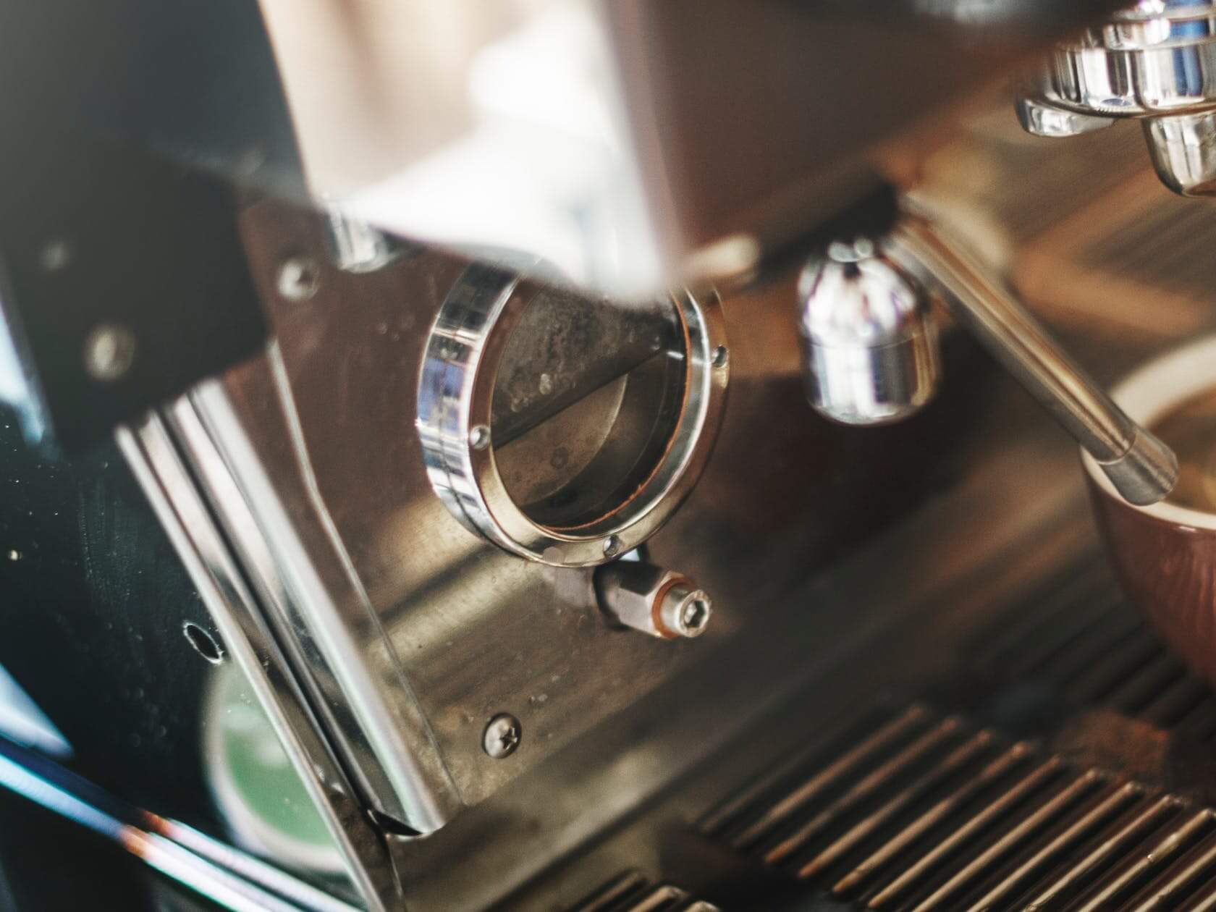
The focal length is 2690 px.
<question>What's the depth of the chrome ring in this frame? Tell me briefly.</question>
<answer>About 50.0 centimetres.</answer>
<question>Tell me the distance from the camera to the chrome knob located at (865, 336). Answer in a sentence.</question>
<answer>The chrome knob located at (865, 336) sits about 48.5 centimetres away.</answer>
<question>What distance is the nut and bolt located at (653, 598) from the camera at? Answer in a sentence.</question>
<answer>It's roughly 54.3 centimetres from the lens.</answer>
